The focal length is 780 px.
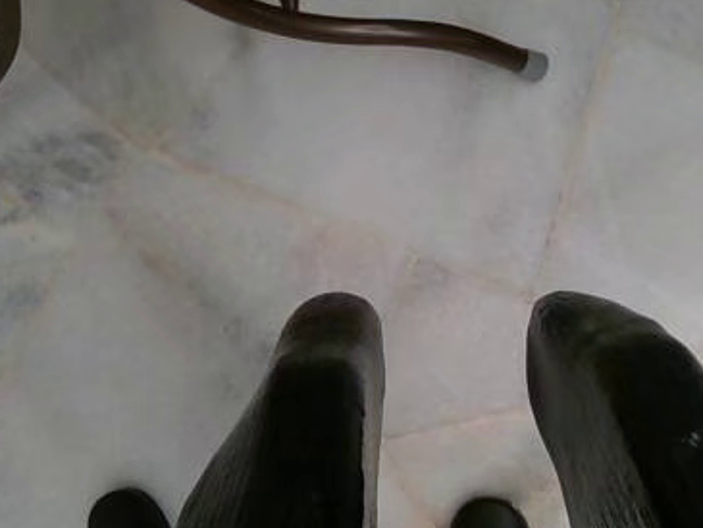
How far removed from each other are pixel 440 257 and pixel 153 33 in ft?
1.20

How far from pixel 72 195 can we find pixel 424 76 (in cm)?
35.3

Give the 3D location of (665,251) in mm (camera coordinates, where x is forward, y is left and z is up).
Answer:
(648, -264, 10)

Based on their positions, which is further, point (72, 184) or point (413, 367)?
point (72, 184)

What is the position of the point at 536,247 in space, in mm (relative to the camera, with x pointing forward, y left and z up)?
(667, -160, 13)

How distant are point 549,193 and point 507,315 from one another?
0.11 m

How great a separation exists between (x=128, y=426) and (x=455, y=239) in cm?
33.2

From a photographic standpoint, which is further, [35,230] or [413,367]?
[35,230]

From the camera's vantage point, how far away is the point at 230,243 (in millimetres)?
715

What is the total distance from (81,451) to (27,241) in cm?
20.7

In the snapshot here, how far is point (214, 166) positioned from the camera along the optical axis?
2.410 ft

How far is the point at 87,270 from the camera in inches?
28.82

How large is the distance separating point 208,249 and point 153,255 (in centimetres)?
5.3

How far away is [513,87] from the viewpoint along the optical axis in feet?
2.31

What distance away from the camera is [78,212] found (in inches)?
29.43

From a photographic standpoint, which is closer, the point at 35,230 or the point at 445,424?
the point at 445,424

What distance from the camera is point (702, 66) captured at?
67.9 centimetres

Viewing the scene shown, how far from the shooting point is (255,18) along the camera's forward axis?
583 millimetres

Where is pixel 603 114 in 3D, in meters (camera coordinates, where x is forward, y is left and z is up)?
(0.684, -0.223, 0.131)

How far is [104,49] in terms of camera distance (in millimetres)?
783

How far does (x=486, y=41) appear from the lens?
2.138 ft
